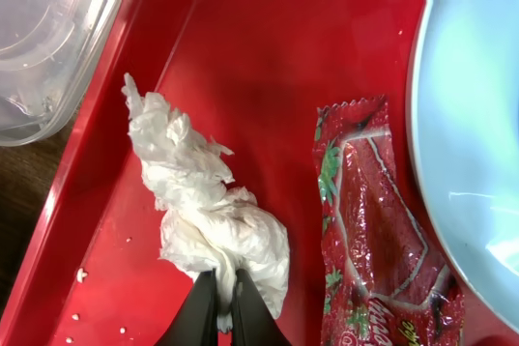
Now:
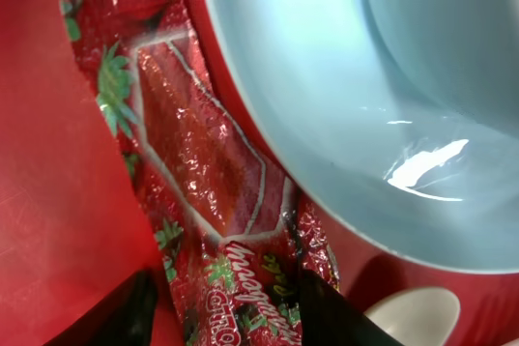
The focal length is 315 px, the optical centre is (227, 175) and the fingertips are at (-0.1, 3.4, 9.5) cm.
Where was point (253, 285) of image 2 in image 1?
[384, 341]
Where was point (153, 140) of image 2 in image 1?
[341, 206]
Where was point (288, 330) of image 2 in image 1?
out of view
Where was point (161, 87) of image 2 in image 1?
[355, 169]
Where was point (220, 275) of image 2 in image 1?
[357, 321]
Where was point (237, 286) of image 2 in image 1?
[369, 336]
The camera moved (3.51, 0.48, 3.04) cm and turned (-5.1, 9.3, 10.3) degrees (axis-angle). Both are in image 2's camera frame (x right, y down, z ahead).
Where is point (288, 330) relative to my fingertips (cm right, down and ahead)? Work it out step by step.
Same point in image 1: out of view, so can't triangulate
Depth by eye ≈ 10.1 cm
Right of the camera = (x − centre x) × depth ÷ focal length = (288 − 227) × 10.1 ÷ 315 = 2.0 cm
Down from the camera = (y − centre y) × depth ÷ focal length = (330 − 175) × 10.1 ÷ 315 = 5.0 cm
Offset = (right, down, depth) − fingertips = (2.0, 5.0, 10.1) − (-0.1, 3.4, 9.5) = (2.1, 1.6, 0.6) cm
Between the fingers? maybe
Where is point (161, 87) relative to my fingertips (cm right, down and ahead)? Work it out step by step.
Same point in image 1: (355, 169)
Lens distortion: small
With the camera's turn undone = (355, 169) rotated by (5.1, -9.3, -10.3) degrees = (294, 124)
Shift in x = 294 − 161 = 133 px
Pixels from centre = 294 − 227 = 67 px
Depth = (focal length × move right − pixels from centre × move ahead) ÷ shift = (315 × 3.51 − 67 × 3.04) ÷ 133 = (1105.65 − 203.68) ÷ 133 = 901.97 ÷ 133 = 6.8 cm
Right of the camera = (x − centre x) × depth ÷ focal length = (161 − 227) × 6.8 ÷ 315 = -1.4 cm
Down from the camera = (y − centre y) × depth ÷ focal length = (87 − 175) × 6.8 ÷ 315 = -1.9 cm
Offset = (right, down, depth) − fingertips = (-1.4, -1.9, 6.8) − (-0.1, 3.4, 9.5) = (-1.3, -5.3, -2.7) cm
Between the fingers? no
